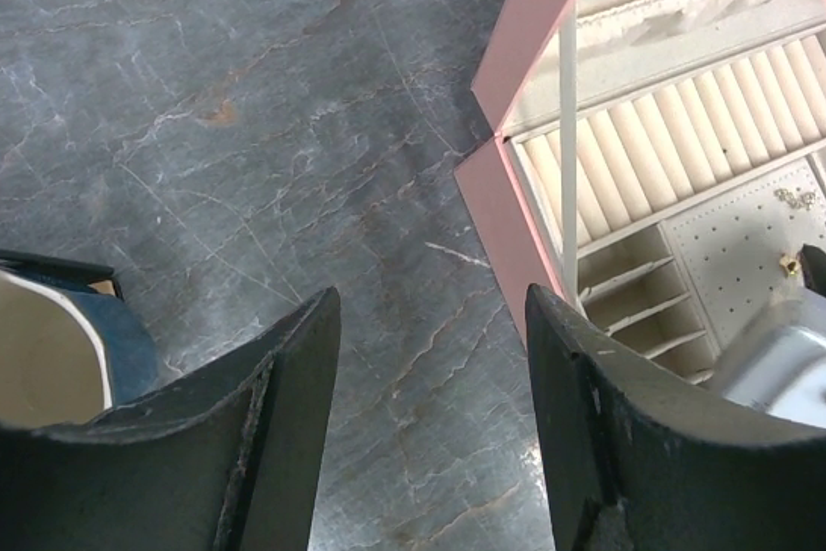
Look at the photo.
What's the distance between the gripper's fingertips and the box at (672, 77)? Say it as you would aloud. twenty-two centimetres
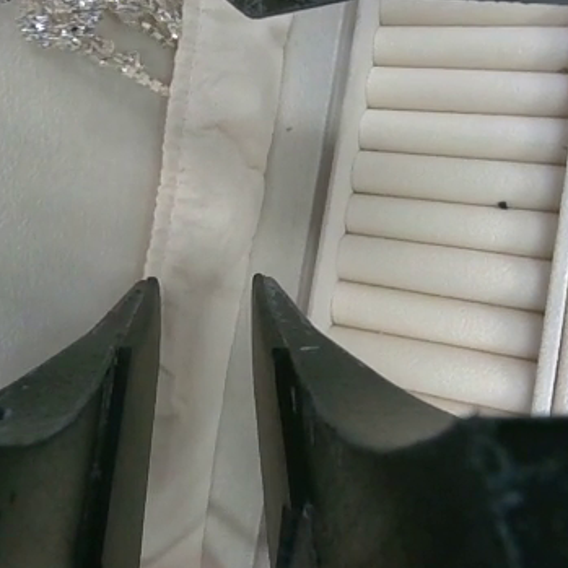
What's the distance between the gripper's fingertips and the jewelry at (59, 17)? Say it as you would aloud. seven centimetres
